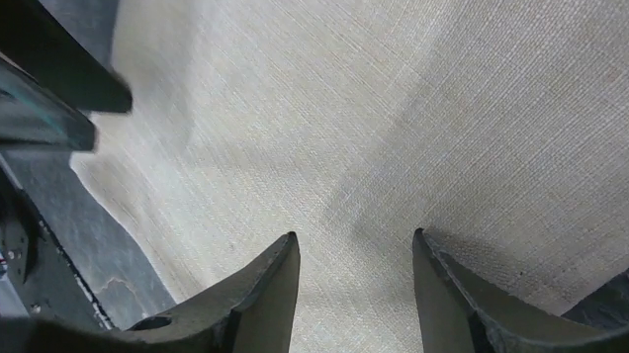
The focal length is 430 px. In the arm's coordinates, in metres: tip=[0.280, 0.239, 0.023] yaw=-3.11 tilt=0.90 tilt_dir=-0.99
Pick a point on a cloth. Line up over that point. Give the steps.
Cloth: pixel (515, 103)
Spot straight below the gripper: (381, 232)
Offset right in the image ~ 0.048 m
Offset up in the image ~ 0.048 m
Image right, in the arm's axes = (cos(yaw), sin(yaw)) = (cos(-3.11), sin(-3.11)) = (-1.000, -0.032)
Image up, in the arm's axes = (-sin(yaw), cos(yaw)) = (0.032, -1.000)
Move = offset right * image right + offset up * image up = 0.048 * (-1.000, -0.032) + 0.048 * (0.032, -1.000) = (-0.046, -0.050) m
Target = tip + move = (0.280, 0.239) + (-0.046, -0.050) = (0.234, 0.189) m
Distance to move = sqrt((-0.046)**2 + (-0.050)**2) = 0.068 m
Lined up before moving (within 0.02 m)? 0.068 >= 0.02, so no
